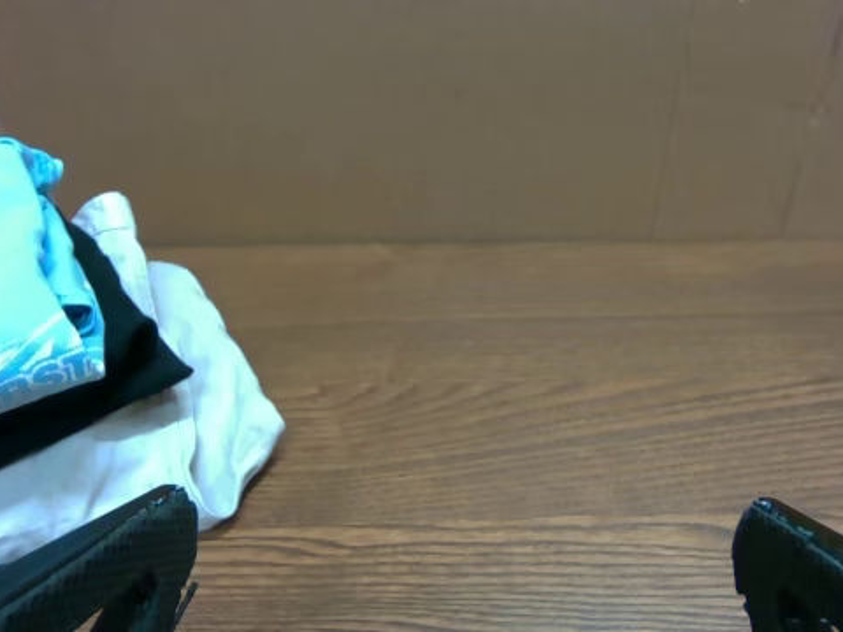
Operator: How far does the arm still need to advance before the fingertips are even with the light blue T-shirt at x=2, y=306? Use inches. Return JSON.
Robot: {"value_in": 5.4}
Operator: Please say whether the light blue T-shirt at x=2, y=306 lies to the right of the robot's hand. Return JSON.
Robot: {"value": false}
